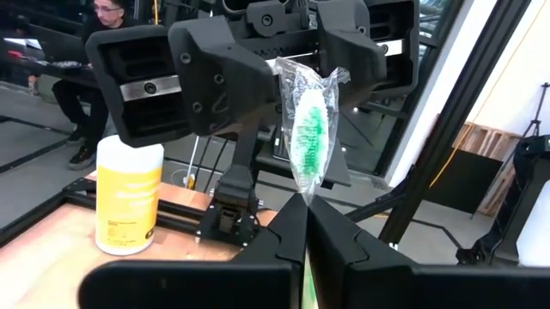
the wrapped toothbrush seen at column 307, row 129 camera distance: 0.10 metres
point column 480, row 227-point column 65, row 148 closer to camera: point column 65, row 148
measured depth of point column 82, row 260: 0.51 metres
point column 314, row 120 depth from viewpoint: 0.10 metres
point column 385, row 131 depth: 3.75 metres
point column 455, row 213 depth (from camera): 3.46 metres
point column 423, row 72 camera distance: 3.45 metres
